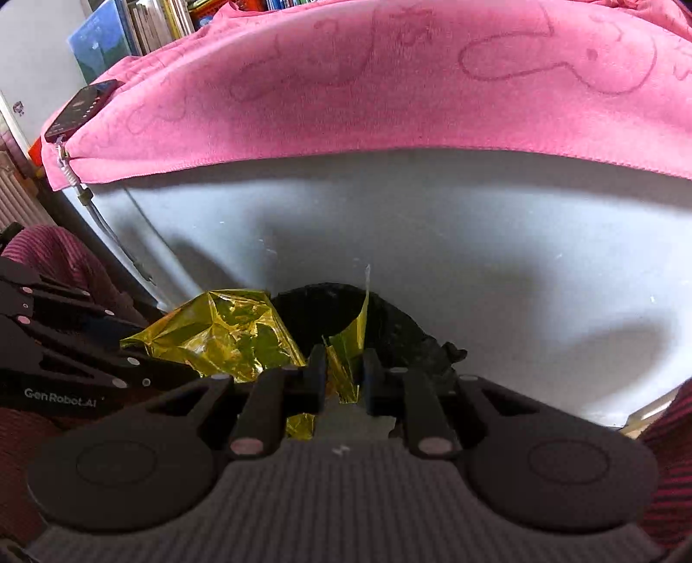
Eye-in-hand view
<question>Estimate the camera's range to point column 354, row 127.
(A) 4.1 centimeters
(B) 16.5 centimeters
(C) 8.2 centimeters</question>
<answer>B</answer>
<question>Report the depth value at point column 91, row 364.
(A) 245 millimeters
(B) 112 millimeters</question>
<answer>B</answer>
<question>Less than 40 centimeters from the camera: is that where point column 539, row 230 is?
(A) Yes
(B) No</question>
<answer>A</answer>
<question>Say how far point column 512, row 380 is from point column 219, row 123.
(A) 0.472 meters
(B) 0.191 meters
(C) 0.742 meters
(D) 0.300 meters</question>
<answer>A</answer>
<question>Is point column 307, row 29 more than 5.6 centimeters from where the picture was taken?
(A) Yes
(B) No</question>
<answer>A</answer>
